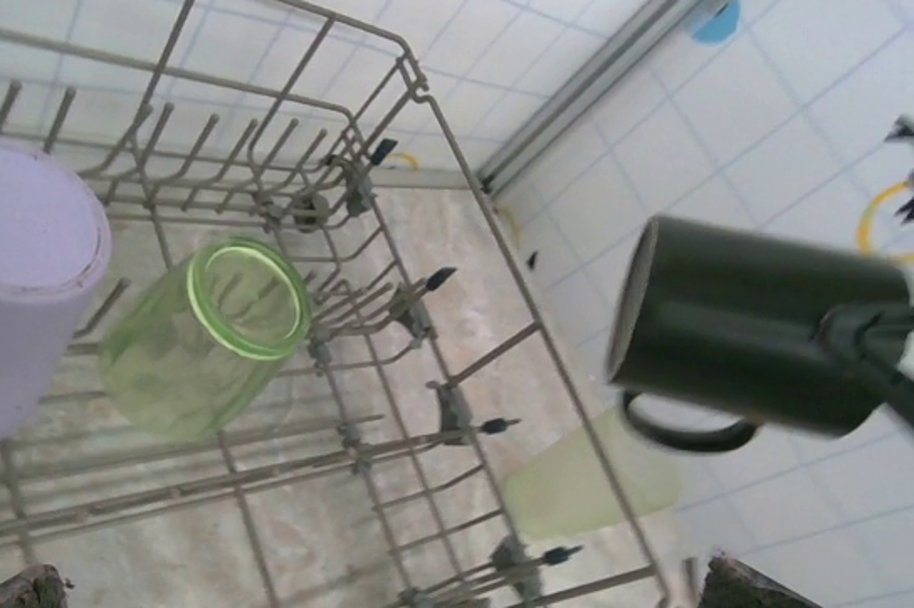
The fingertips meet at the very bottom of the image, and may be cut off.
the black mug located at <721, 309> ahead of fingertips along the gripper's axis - 7 in
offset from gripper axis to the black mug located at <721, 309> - right 5 in; down 1 in
